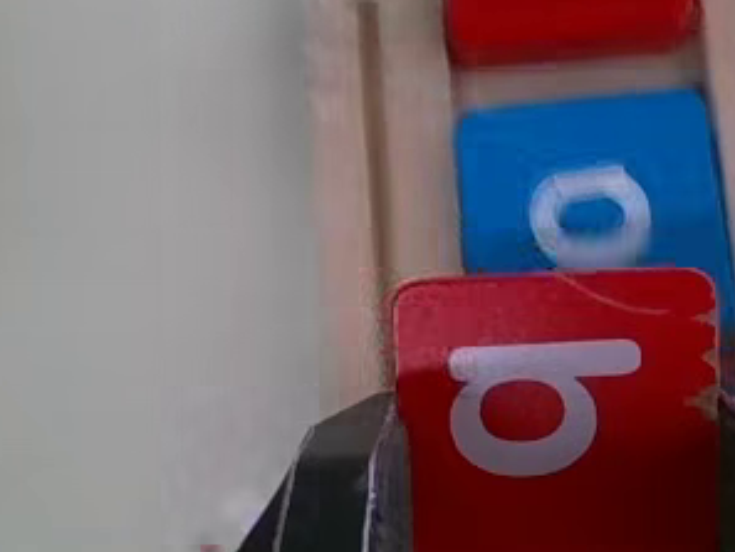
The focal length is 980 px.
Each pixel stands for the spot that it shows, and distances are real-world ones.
From point column 241, row 167 to point column 189, row 530 it is 1.9 inches.
Of point column 189, row 530 and point column 436, row 533, the camera is farther from point column 189, row 530.
From the viewpoint of this photo, point column 238, row 201 is 5.1 inches away.
The estimated depth of point column 241, row 167 from the camera is 5.2 inches.
The depth at point column 451, row 308 is 3.7 inches.
The estimated depth of point column 607, row 139 from the camera is 4.4 inches.
Measured in 3D, the distance from point column 607, row 139 to point column 238, row 201 is 1.9 inches.
Point column 412, row 498 has a depth from the camera of 3.7 inches.
